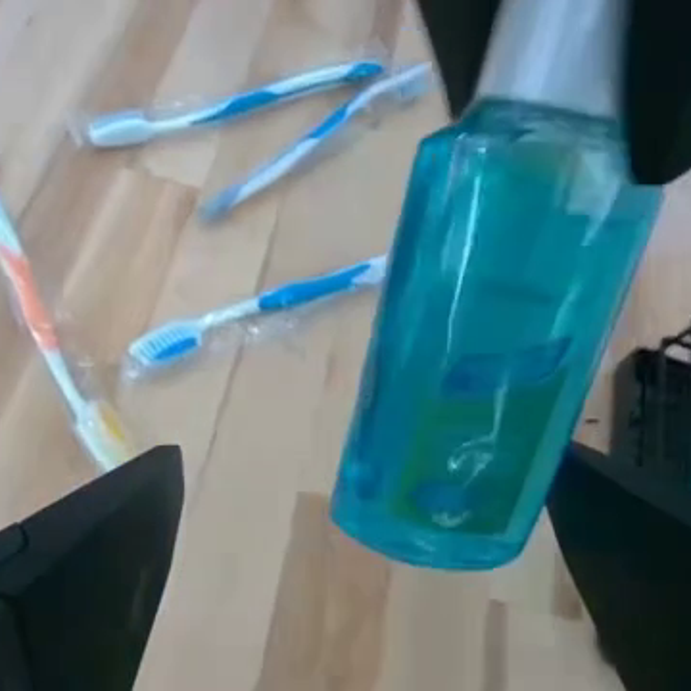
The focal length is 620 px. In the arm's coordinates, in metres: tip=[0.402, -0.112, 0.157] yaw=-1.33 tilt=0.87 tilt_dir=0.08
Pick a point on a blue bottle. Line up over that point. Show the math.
Blue bottle: at (492, 346)
Spot straight below the gripper: (370, 459)
Error right in the image ≈ 0.009 m
Error up in the image ≈ 0.005 m
Image right, in the arm's axes = (cos(yaw), sin(yaw)) = (cos(-1.33), sin(-1.33)) = (0.238, -0.971)
Image up, in the arm's axes = (-sin(yaw), cos(yaw)) = (0.971, 0.238)
Move = error right × image right + error up × image up = 0.009 × (0.238, -0.971) + 0.005 × (0.971, 0.238) = (0.007, -0.008) m
Target = tip + move = (0.402, -0.112) + (0.007, -0.008) = (0.409, -0.120) m
Length of the move = √(0.007² + (-0.008)²) = 0.011 m
Lined up to begin with (within 0.02 m)? 0.011 < 0.02, so yes
